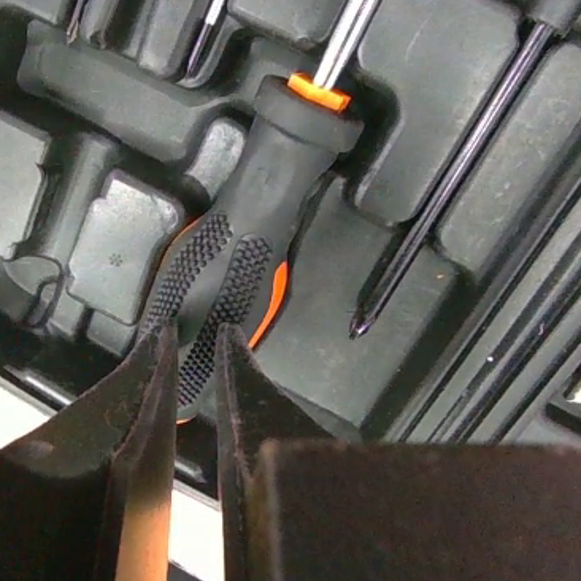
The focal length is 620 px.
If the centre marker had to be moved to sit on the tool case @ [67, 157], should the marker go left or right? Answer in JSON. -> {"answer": "left"}
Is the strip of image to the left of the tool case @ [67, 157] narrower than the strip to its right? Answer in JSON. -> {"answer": "yes"}
